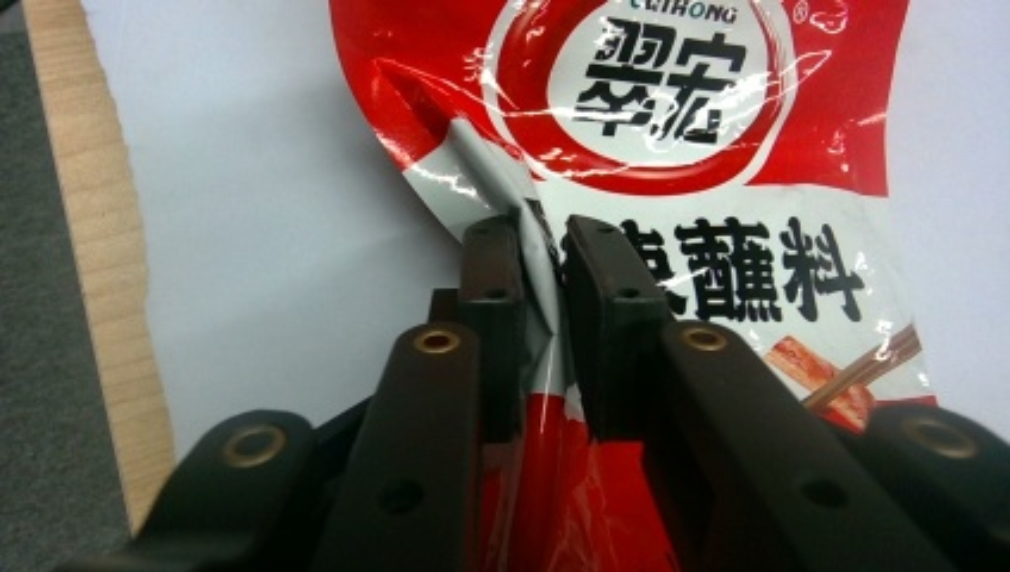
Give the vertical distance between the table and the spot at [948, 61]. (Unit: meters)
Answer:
0.000 meters
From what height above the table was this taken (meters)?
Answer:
0.116 meters
